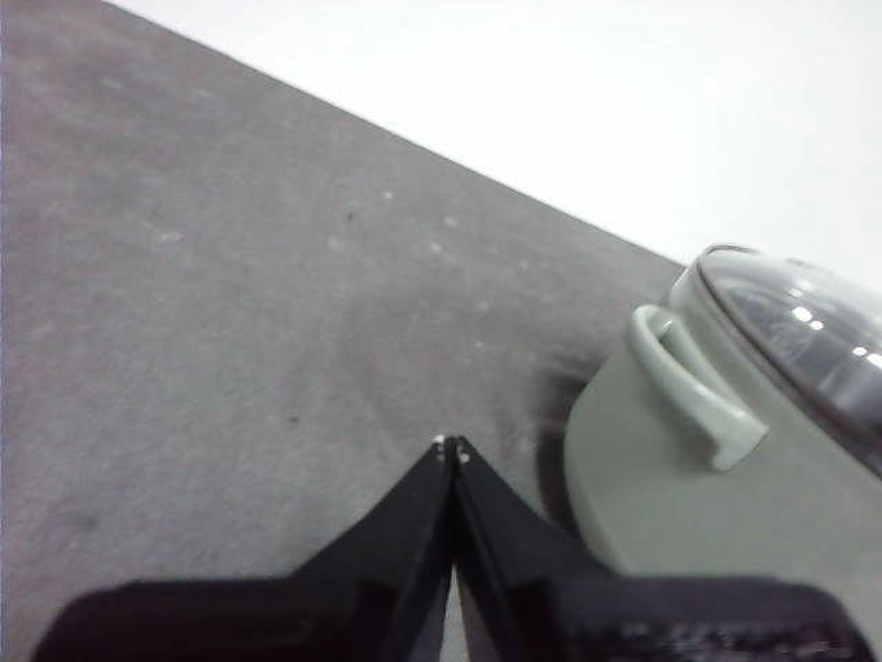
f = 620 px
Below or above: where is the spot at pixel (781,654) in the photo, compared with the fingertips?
Below.

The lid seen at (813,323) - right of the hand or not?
Yes.

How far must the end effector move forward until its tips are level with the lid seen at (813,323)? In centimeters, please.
About 23.6 cm.

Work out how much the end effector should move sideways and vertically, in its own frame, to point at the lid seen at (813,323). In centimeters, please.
21.5 cm right, 5.4 cm down.

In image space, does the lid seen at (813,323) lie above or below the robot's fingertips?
Above.

